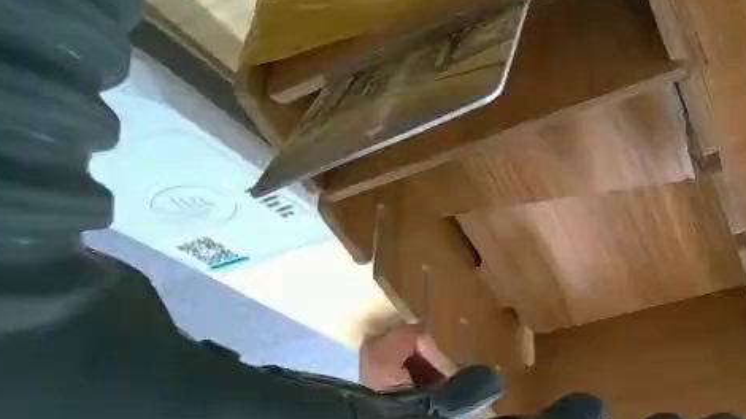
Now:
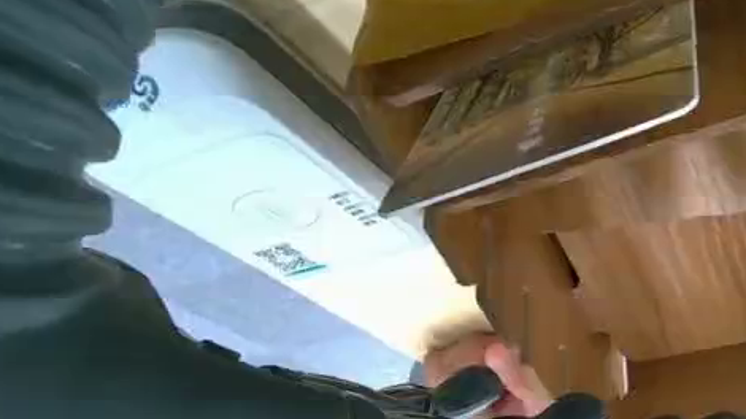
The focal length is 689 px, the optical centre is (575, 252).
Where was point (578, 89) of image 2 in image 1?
[424, 83]
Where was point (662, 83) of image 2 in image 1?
[483, 75]
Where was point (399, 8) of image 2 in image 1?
[279, 14]
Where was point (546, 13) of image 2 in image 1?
[408, 16]
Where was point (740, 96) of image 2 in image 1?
[583, 84]
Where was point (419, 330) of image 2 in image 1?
[354, 320]
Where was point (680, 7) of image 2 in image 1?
[515, 9]
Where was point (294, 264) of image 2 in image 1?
[218, 257]
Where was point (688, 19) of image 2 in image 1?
[518, 20]
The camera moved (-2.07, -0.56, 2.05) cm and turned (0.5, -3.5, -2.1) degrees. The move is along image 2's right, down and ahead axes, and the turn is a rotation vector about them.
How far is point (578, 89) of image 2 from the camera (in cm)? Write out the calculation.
Same point in image 1: (424, 83)
Lens distortion: small
Without the rotation = (424, 83) rotated by (-0.5, 3.5, 2.1) degrees = (474, 87)
Disparity in x = 474 − 578 = -104 px
Pixels from centre = 474 − 575 = -101 px
Depth = (focal length × move right − pixels from centre × move ahead) / disparity = (689 × (-2.07) − (-101) × 2.05) / (-104) = (-1426.23 − (-207.05)) / (-104) = -1219.18 / (-104) = 11.7 cm
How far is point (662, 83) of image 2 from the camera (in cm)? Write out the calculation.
Same point in image 1: (483, 75)
Lens distortion: small
Without the rotation = (483, 75) rotated by (-0.5, 3.5, 2.1) degrees = (532, 80)
Disparity in x = 532 − 662 = -130 px
Pixels from centre = 532 − 575 = -43 px
Depth = (focal length × move right − pixels from centre × move ahead) / disparity = (689 × (-2.07) − (-43) × 2.05) / (-130) = (-1426.23 − (-88.15)) / (-130) = -1338.08 / (-130) = 10.3 cm
